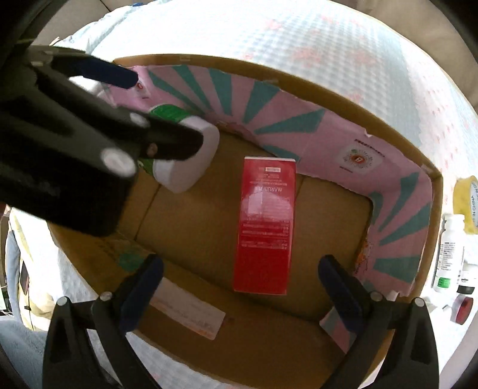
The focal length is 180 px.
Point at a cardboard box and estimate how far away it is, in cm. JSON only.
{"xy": [295, 85], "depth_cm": 9.2}
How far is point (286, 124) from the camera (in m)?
0.128
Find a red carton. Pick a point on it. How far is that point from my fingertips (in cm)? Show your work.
Where the fingertips would meet: at (240, 254), depth ~ 12.9 cm
Red carton: at (264, 224), depth ~ 13.4 cm
Ahead = object depth - fingertip depth = 13.4 - 12.9 = 0.5 cm
Right of the fingertips ~ 1.8 cm
Down from the fingertips ~ -2.1 cm
Total distance = sqrt(ahead**2 + right**2 + down**2) = sqrt(0.5**2 + 1.8**2 + (-2.1)**2) = 2.8 cm
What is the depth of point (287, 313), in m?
0.157
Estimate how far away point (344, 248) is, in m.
0.159
